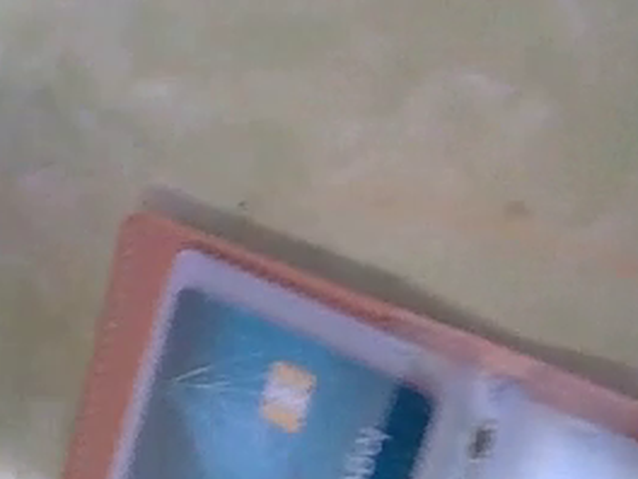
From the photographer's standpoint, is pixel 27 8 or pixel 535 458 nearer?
pixel 535 458

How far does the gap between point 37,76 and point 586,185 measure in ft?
0.396

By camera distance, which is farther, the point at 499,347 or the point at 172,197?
the point at 172,197

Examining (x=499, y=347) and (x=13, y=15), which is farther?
(x=13, y=15)

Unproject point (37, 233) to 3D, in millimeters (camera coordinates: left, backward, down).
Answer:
(60, -205, -1)

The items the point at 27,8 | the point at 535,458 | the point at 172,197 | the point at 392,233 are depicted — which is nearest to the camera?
the point at 535,458

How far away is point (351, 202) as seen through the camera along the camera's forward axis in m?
0.169

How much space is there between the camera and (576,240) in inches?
5.86

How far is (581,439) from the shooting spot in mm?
140

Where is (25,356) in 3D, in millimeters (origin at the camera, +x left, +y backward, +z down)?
(63, -206, 26)

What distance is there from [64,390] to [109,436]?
0.070 ft

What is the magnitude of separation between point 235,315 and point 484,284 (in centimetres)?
4.4

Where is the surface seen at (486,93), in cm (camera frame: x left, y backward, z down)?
(-2.8, -15.8, -2.4)

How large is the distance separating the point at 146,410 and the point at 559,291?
81 mm

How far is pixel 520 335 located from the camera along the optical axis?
15.2 cm

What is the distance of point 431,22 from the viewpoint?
0.163m

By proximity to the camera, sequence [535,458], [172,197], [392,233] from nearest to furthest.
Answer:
[535,458] < [392,233] < [172,197]

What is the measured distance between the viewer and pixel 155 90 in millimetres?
192

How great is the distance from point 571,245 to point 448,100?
3.3cm

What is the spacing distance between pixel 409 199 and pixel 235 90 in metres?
0.042

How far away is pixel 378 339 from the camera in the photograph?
0.509ft

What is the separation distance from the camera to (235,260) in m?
0.175

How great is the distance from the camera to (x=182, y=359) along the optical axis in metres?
0.174
